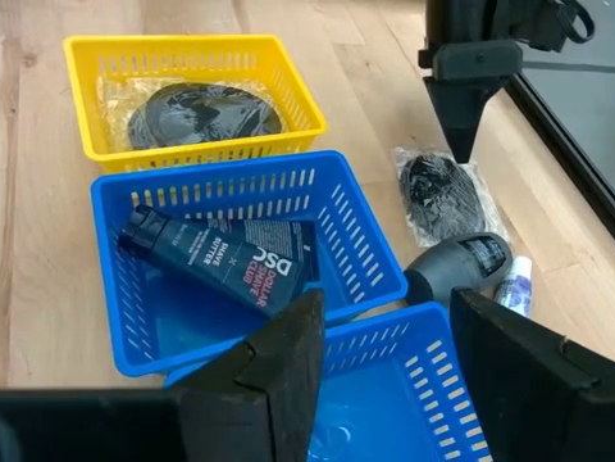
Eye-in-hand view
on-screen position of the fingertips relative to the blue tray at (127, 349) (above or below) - above
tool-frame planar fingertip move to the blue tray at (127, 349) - 4.3 inches left, then 2.3 inches down
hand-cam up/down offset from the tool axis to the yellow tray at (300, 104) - 1.5 inches up
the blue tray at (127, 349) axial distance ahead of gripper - 2.3 inches
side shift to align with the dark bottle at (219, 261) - 3.1 inches left
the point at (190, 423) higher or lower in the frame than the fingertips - lower
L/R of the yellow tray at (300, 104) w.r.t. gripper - left
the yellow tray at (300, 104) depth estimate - 12.4 inches
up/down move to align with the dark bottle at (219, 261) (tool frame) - 1.5 inches down
